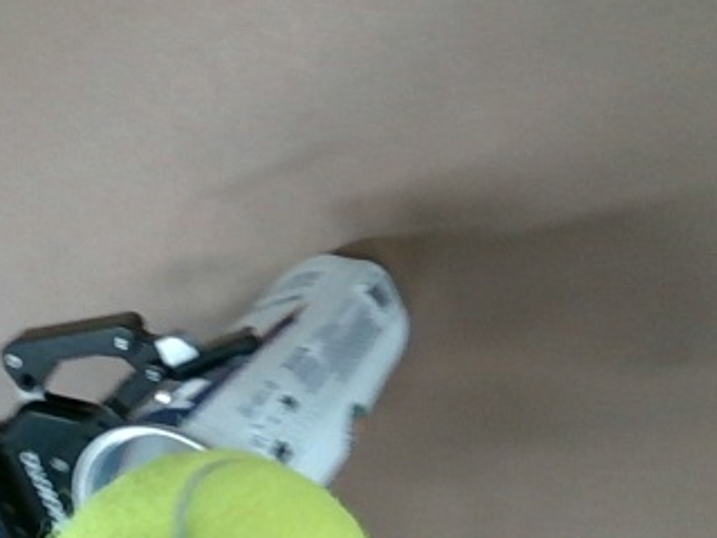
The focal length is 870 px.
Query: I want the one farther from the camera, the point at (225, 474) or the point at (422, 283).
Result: I'd go with the point at (422, 283).
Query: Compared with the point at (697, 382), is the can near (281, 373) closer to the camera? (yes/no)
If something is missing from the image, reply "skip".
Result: yes
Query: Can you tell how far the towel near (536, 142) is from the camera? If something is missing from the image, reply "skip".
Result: skip
